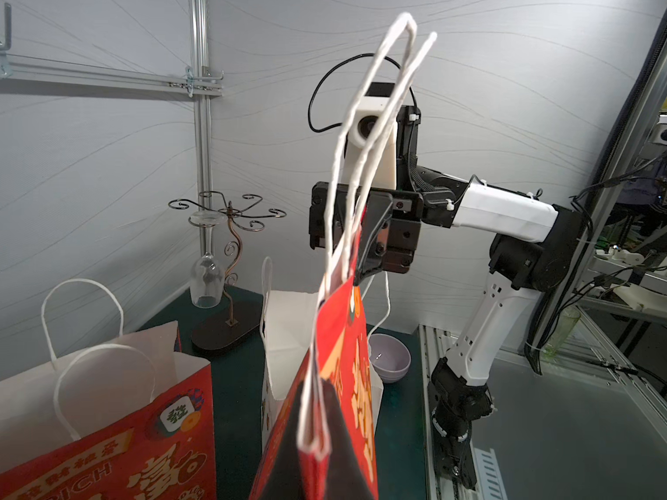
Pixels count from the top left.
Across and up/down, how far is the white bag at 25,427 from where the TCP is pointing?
0.272 m left and 0.193 m down should do it.

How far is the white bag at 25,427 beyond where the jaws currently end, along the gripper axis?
About 0.107 m, forward only.

